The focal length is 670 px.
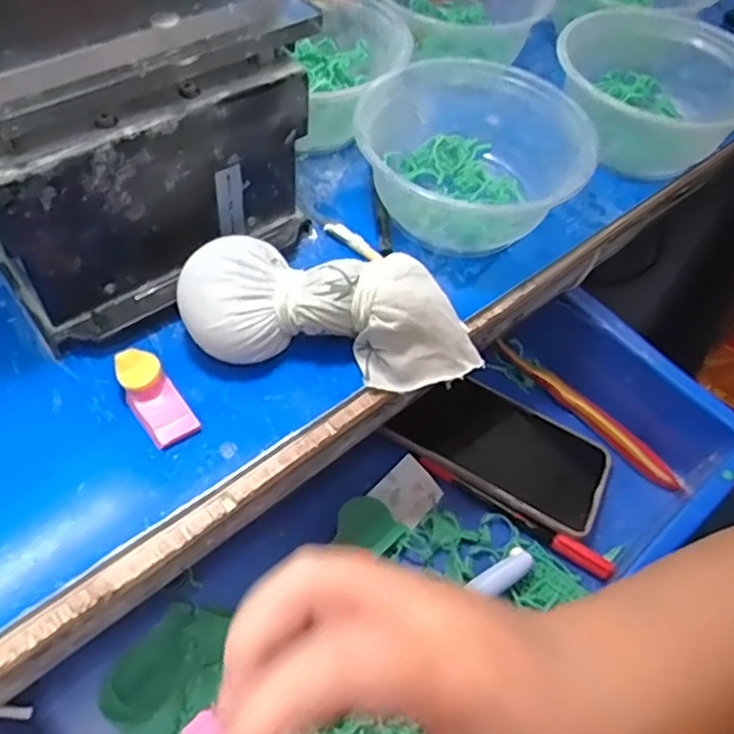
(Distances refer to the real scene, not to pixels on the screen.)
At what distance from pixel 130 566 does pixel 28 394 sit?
0.105m

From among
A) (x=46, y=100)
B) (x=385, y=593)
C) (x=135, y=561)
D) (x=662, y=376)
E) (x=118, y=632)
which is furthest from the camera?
(x=662, y=376)

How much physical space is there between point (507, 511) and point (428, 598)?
26.2 cm

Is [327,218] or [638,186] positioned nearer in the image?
[327,218]

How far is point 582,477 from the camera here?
481 mm

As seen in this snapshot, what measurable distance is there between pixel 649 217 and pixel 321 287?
0.898 feet

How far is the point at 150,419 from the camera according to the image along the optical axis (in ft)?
1.031

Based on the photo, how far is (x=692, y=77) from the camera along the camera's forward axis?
46.4 centimetres

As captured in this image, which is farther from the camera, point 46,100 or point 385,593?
point 46,100

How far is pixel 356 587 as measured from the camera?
0.193 m

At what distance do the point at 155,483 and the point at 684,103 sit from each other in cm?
43.9

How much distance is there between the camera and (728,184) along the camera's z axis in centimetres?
80.6

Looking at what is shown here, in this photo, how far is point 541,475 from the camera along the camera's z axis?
489 mm

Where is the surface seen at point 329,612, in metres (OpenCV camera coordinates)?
(-0.011, 0.068, 0.189)

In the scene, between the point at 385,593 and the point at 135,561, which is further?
the point at 135,561

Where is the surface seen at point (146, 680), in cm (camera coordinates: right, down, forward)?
(-12.0, 17.0, 36.9)

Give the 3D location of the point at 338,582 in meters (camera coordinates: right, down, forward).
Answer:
(-0.008, 0.061, 0.193)

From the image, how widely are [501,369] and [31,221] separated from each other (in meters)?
0.345

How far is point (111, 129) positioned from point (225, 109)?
5.1 cm

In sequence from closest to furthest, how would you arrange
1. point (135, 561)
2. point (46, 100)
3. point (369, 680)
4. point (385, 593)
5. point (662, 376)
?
1. point (369, 680)
2. point (385, 593)
3. point (46, 100)
4. point (135, 561)
5. point (662, 376)

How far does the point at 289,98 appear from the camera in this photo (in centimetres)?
31.7

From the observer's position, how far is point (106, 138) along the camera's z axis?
0.885ft

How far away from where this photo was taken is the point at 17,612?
26.9cm
